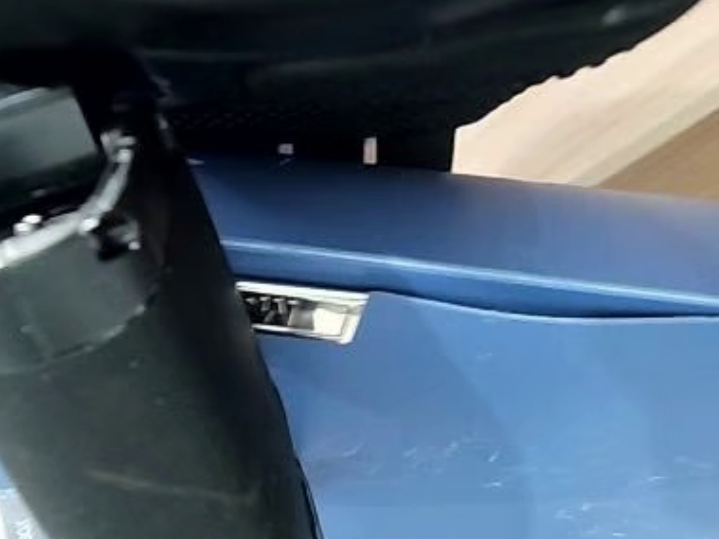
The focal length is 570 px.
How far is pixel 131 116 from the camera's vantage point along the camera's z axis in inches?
2.36

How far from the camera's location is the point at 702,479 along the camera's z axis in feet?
0.48

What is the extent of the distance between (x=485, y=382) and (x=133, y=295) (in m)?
0.07

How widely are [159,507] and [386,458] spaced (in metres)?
0.06

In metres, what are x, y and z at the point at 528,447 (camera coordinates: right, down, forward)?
(0.033, 0.036, 0.123)

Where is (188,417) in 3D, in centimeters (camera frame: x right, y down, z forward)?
(-2.0, 1.7, 6.5)

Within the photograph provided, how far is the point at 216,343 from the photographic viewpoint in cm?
6.6

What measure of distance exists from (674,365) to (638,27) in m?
0.07

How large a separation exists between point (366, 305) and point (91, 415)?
1.74 inches

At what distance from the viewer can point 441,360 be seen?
10.0 centimetres

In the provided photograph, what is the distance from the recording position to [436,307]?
3.65 inches

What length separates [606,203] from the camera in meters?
0.12

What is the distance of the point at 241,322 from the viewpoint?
2.82 inches

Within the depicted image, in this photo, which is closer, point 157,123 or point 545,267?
point 157,123

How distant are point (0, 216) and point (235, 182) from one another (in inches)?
1.49

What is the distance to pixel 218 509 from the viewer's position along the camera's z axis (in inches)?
2.84

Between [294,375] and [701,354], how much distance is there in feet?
0.23

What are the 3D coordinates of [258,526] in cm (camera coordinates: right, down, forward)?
(-1.4, 3.6, 7.7)

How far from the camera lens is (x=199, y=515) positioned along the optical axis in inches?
2.83

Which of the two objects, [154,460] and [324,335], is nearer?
[154,460]

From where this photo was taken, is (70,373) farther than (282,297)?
No
